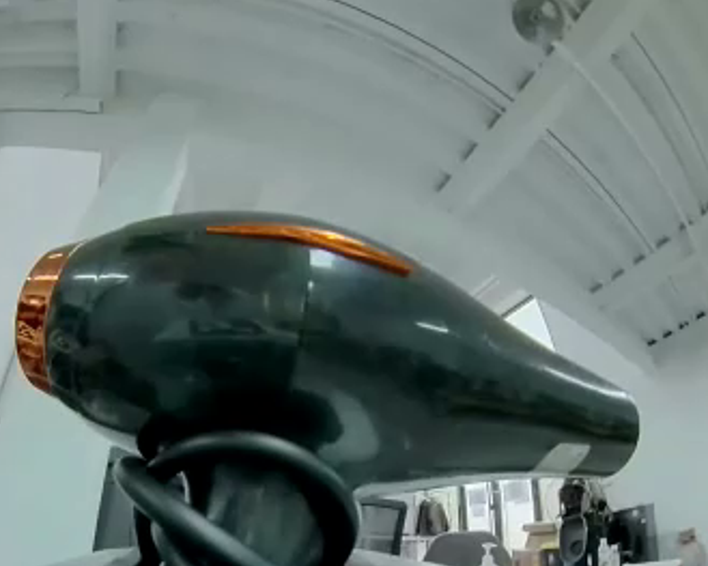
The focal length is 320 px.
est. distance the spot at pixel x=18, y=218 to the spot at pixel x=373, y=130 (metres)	1.9
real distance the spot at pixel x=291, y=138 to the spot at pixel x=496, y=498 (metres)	6.1
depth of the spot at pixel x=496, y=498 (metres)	4.9
